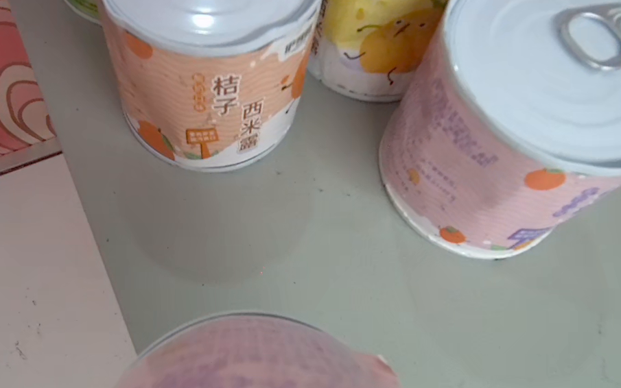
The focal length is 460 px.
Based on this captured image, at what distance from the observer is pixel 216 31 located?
0.137 metres

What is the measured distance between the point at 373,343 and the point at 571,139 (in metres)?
0.083

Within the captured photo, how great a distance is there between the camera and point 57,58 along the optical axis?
7.65 inches

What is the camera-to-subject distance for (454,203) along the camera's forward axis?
16.6 centimetres

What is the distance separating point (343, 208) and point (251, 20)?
0.251 feet

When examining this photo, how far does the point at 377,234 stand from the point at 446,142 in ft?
0.150

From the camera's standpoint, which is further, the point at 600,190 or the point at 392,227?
the point at 392,227

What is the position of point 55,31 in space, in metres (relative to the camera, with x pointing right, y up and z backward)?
(-0.114, 0.067, -0.201)

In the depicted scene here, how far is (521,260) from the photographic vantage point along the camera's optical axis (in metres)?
0.190

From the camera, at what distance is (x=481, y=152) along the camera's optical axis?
5.69 inches

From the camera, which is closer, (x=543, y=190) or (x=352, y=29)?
(x=543, y=190)

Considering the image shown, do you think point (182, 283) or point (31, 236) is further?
point (31, 236)

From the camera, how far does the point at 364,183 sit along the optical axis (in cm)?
19.4

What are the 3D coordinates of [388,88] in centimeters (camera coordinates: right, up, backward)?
(3.1, 4.0, -20.9)

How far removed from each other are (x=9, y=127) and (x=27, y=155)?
1.52 inches

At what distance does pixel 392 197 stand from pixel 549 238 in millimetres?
64

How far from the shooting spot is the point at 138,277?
0.523 ft

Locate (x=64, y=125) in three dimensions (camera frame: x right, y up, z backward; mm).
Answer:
(-101, 26, -181)

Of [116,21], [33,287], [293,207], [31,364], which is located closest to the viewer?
[116,21]

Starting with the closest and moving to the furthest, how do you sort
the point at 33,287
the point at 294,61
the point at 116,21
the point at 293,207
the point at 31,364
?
1. the point at 116,21
2. the point at 294,61
3. the point at 293,207
4. the point at 31,364
5. the point at 33,287

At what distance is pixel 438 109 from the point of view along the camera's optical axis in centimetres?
15.2

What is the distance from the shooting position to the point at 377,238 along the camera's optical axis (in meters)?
0.184

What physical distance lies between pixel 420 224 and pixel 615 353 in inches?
3.19
